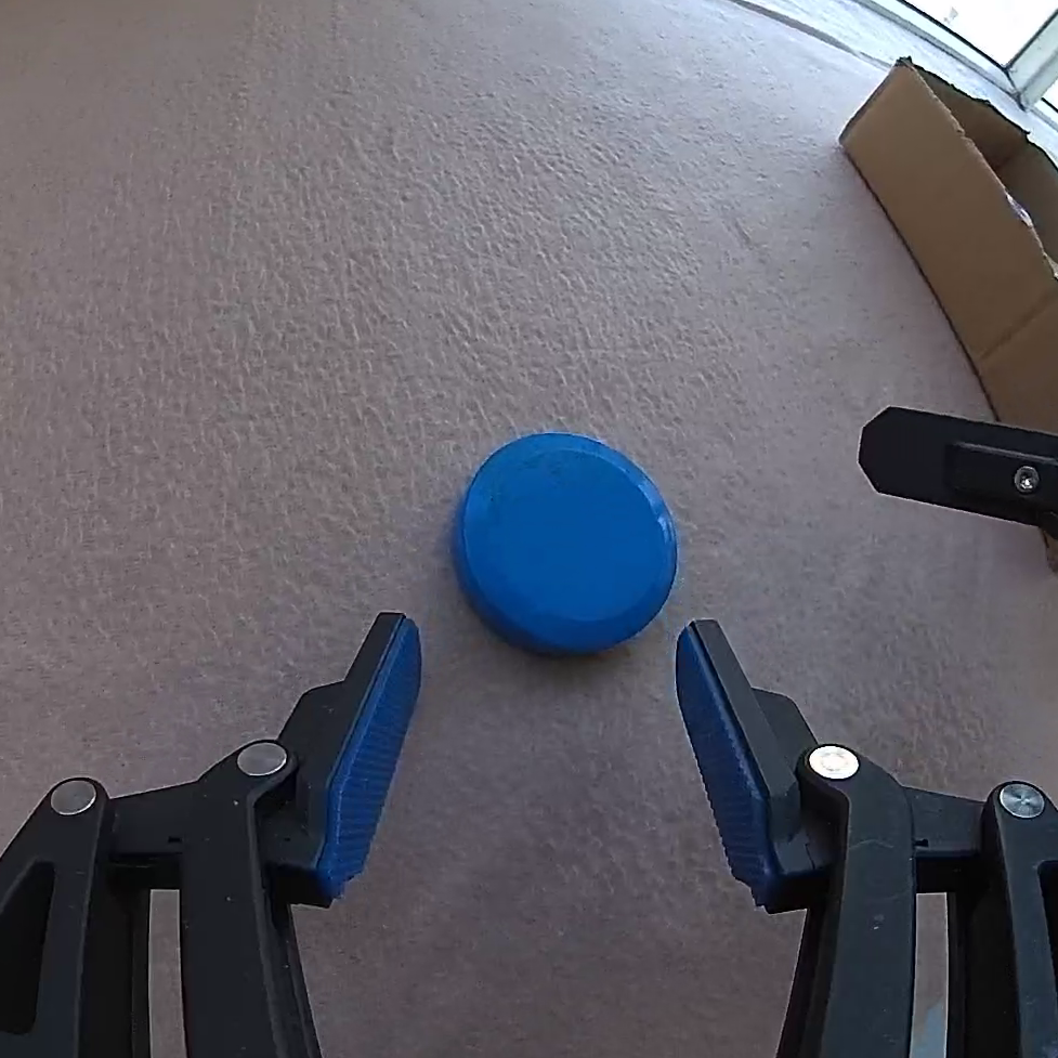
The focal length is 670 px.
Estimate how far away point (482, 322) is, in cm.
17.6
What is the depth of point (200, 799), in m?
0.07
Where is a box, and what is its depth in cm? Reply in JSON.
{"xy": [978, 248], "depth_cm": 24.6}
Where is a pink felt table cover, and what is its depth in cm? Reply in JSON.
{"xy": [110, 281], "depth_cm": 14.2}
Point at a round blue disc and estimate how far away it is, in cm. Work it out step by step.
Position in the image: (564, 538)
Opposite edges: (465, 491), (665, 604)
Apparent size = sqrt((665 - 465)^2 + (604 - 491)^2) = 230 px
Physical size ≈ 4.9 cm
Distance from the camera = focal length * physical size / apparent size = 670 * 4.9 / 230 = 14.3 cm
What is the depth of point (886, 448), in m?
0.13
